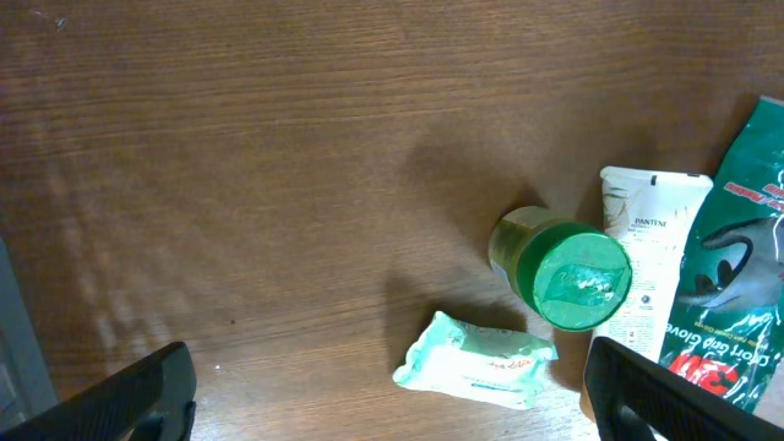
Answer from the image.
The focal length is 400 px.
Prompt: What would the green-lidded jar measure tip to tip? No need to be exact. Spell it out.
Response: Ten centimetres

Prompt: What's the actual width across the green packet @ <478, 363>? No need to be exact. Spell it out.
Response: Six centimetres

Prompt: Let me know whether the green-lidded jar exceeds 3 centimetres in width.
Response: Yes

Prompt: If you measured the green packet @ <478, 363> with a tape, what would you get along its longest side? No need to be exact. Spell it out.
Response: Eleven centimetres

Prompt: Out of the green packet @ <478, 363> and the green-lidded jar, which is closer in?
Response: The green-lidded jar

